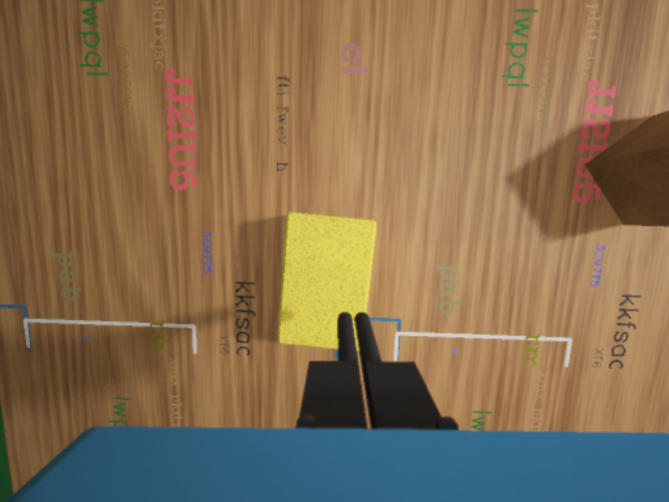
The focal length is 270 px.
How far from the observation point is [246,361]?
24.0cm

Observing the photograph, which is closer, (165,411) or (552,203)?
(552,203)

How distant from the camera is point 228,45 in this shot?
20.7 centimetres

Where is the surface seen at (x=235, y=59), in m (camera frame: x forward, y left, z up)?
(0.208, 0.077, 0.149)

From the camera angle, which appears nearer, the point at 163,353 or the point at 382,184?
the point at 382,184

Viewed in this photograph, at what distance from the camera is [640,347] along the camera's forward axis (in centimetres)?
23.3

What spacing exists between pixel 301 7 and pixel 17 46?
224 millimetres

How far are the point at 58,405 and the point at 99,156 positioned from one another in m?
0.23

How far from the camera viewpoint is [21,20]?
20.7 centimetres

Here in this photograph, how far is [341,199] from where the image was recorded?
221 millimetres

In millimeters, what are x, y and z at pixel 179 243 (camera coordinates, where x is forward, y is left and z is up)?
(227, 132, 6)

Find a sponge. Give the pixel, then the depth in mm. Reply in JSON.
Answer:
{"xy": [323, 276], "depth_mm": 189}

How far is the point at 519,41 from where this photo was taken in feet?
0.67

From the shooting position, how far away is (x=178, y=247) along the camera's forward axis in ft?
0.75

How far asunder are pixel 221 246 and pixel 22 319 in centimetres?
19.3

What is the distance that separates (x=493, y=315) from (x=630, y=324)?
4.67 inches

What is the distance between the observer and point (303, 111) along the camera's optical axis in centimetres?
21.3
